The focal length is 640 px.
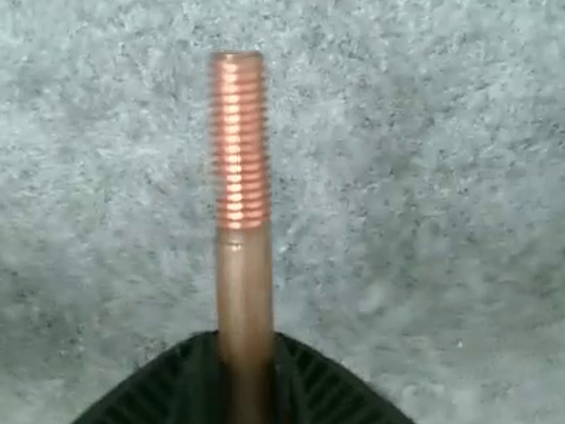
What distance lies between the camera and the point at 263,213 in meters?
0.116

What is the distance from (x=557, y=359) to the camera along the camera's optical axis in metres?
0.216

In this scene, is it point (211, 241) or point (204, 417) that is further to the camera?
point (211, 241)

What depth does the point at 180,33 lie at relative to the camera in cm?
17.1

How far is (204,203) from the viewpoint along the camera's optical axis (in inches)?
7.46

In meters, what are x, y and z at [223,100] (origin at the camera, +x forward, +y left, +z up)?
(0.114, 0.010, 0.020)

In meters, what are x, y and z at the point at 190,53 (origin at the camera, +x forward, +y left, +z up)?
(0.173, 0.024, 0.042)

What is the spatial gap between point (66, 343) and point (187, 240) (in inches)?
2.18

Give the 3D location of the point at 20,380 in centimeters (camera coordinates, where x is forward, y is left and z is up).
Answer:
(21.2, 8.8, -5.6)

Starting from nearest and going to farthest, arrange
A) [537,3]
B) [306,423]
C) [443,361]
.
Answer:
[306,423]
[537,3]
[443,361]

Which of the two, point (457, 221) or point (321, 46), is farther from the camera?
point (457, 221)

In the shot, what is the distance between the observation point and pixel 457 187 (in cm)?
19.0

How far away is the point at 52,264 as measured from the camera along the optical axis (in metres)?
0.195

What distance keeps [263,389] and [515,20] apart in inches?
4.65

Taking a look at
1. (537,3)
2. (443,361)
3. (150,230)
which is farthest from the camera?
(443,361)

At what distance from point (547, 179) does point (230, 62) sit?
0.117m

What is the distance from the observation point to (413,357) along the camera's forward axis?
0.701 ft

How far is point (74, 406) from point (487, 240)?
0.147 meters

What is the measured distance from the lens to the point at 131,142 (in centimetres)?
18.1

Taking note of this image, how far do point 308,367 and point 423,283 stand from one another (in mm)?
93

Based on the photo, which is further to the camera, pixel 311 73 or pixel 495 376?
pixel 495 376

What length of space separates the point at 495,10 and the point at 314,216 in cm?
7.3

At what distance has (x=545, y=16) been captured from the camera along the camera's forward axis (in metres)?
0.172
